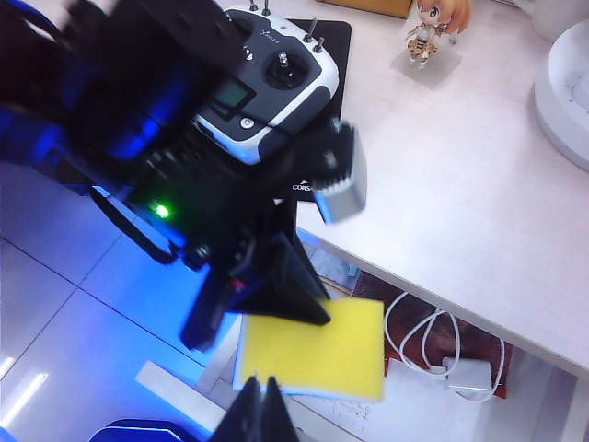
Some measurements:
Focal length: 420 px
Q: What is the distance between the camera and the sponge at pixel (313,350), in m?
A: 0.293
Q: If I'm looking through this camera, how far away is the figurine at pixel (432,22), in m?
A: 0.446
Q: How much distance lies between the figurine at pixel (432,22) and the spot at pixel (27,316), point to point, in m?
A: 1.261
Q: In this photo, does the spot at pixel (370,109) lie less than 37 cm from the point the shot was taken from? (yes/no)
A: No.
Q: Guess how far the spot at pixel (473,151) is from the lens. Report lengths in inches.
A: 17.5
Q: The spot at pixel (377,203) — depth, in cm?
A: 42.4
